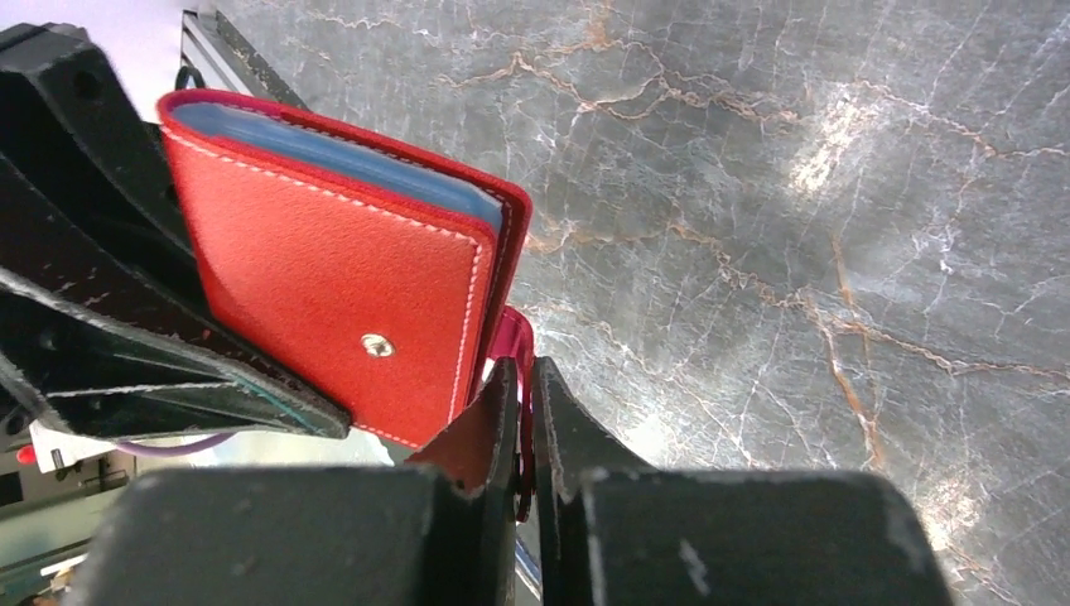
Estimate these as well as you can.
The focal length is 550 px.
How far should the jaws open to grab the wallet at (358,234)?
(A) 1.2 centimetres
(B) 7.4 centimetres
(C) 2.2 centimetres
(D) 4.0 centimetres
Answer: (B)
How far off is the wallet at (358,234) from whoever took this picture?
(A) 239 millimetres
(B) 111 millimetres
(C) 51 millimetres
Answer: (B)
